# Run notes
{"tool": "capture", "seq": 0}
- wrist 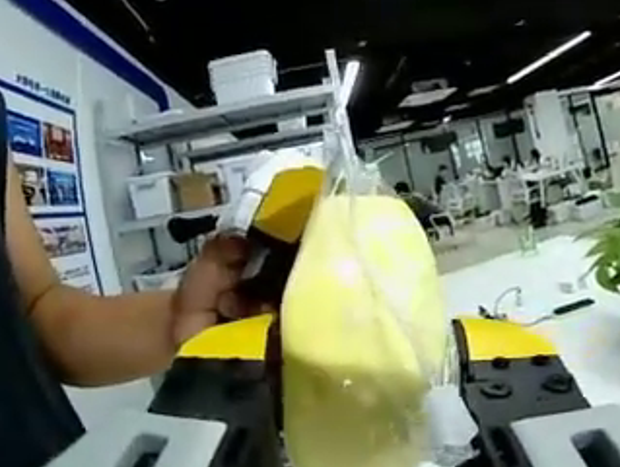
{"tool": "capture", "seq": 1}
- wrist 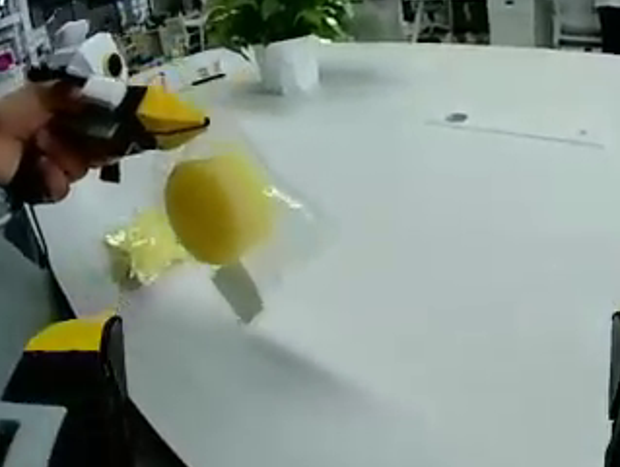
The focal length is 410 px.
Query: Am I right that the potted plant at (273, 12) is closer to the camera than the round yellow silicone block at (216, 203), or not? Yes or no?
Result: no
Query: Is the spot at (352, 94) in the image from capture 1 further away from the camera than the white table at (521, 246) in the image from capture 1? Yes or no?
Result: yes
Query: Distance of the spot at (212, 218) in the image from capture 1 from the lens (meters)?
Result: The spot at (212, 218) in the image from capture 1 is at a depth of 0.25 m.
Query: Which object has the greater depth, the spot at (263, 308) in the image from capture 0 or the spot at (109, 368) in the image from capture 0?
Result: In terms of distance to the camera, between the spot at (263, 308) in the image from capture 0 and the spot at (109, 368) in the image from capture 0 the larger belongs to the spot at (109, 368) in the image from capture 0.
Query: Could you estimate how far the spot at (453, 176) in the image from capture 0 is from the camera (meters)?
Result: Measured from the camera, the spot at (453, 176) in the image from capture 0 is 5.49 m away.
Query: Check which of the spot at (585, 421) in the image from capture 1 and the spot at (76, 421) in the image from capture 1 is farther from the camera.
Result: Of the spot at (585, 421) in the image from capture 1 and the spot at (76, 421) in the image from capture 1, the more remote from the camera is the spot at (585, 421) in the image from capture 1.
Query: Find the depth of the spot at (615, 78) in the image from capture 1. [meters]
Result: The scene depth at the spot at (615, 78) in the image from capture 1 is 0.63 m.
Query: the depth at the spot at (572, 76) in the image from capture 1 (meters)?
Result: Seen from the camera, the spot at (572, 76) in the image from capture 1 lies at a depth of 0.68 m.
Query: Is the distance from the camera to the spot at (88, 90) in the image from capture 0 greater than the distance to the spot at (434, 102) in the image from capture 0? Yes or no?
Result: no
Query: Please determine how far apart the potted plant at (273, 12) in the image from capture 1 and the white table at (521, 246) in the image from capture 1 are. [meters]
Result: Taking depth into account, the potted plant at (273, 12) in the image from capture 1 and the white table at (521, 246) in the image from capture 1 are 0.69 m apart.
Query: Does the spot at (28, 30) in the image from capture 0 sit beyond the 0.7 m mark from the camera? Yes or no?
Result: yes
